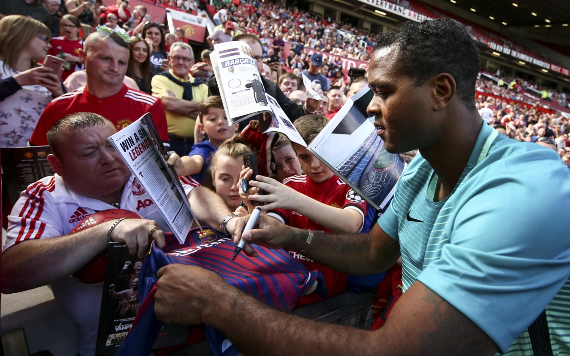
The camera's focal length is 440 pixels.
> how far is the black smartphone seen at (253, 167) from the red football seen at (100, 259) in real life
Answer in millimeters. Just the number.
419
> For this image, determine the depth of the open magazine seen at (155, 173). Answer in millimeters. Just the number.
1027
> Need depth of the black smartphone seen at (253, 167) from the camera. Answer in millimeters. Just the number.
1071
